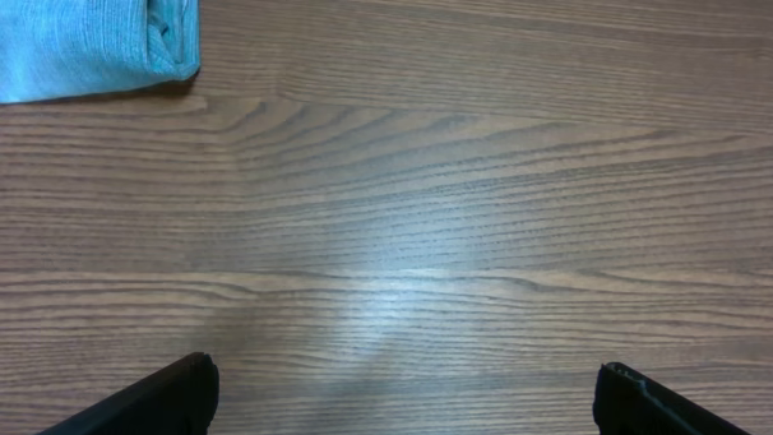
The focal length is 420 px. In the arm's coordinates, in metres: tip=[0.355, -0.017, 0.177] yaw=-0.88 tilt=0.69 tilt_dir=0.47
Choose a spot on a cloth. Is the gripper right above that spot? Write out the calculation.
Cloth: at (83, 46)
Going straight down, the gripper lands at: (357, 340)
Error right in the image ≈ -0.163 m
Error up in the image ≈ 0.162 m
Image right, in the arm's axes = (cos(yaw), sin(yaw)) = (cos(-0.88), sin(-0.88)) = (0.637, -0.771)
Image up, in the arm's axes = (-sin(yaw), cos(yaw)) = (0.771, 0.637)
Move = error right × image right + error up × image up = -0.163 × (0.637, -0.771) + 0.162 × (0.771, 0.637) = (0.021, 0.229) m
New position = tip + move = (0.355, -0.017) + (0.021, 0.229) = (0.376, 0.212) m
Distance to move = √(0.021² + 0.229²) = 0.230 m
Lined up (within 0.02 m)? 0.230 ≥ 0.02, so no
